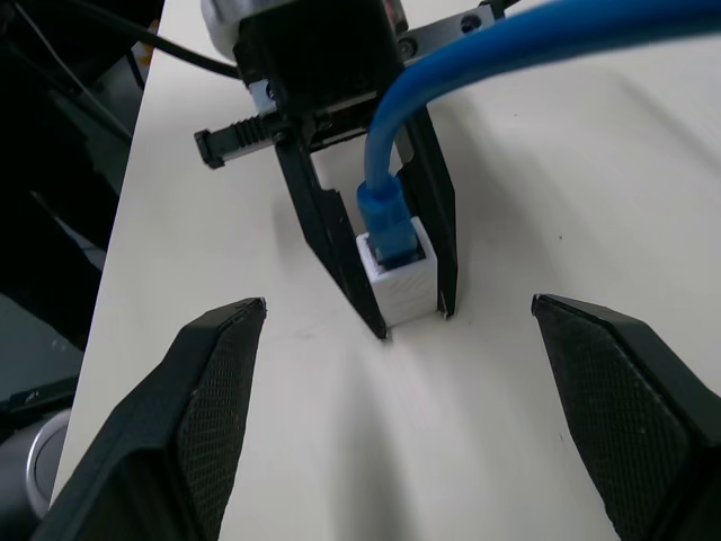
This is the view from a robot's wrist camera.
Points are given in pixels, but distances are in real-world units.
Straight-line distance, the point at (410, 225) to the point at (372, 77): 46 millimetres.
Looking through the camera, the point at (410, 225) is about 114 millimetres away.
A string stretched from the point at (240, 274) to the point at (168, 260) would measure 40 millimetres.
